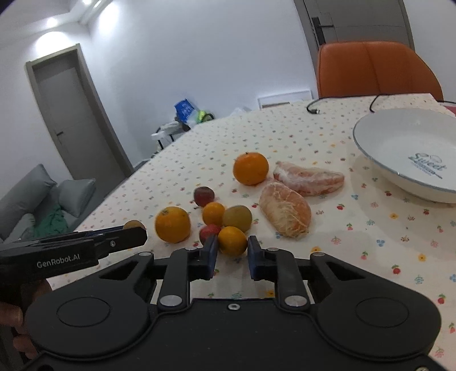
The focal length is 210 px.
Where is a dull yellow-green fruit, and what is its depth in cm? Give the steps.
Position in the image: (238, 217)
Opposite edges: (224, 212), (251, 221)
Apparent size = √((251 − 224)² + (221 − 212)²) = 28 px
Actual size ≈ 2.6 cm
Depth = focal length × actual size ÷ apparent size = 210 × 2.6 ÷ 28 = 19.5 cm
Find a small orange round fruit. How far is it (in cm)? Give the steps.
Position in the image: (250, 168)
Opposite edges: (232, 169), (268, 169)
Apparent size = 268 − 232 = 36 px
Actual size ≈ 4.3 cm
Depth = focal length × actual size ÷ apparent size = 210 × 4.3 ÷ 36 = 25.1 cm
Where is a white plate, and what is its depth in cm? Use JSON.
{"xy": [412, 143], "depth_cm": 20.7}
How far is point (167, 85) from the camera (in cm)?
192.9
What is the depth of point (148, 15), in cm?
146.9
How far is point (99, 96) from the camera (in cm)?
213.0
